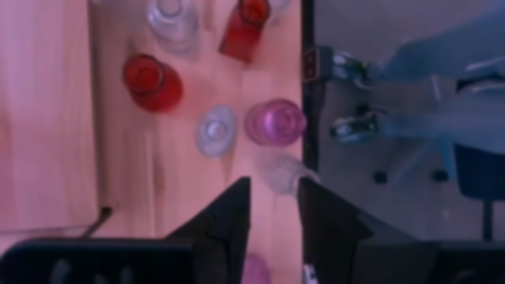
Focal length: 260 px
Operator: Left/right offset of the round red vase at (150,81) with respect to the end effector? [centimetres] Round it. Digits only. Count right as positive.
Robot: -12
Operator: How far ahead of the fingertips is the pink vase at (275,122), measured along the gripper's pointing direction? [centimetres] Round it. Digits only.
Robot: 19
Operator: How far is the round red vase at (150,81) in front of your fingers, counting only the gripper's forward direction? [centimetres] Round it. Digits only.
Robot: 18
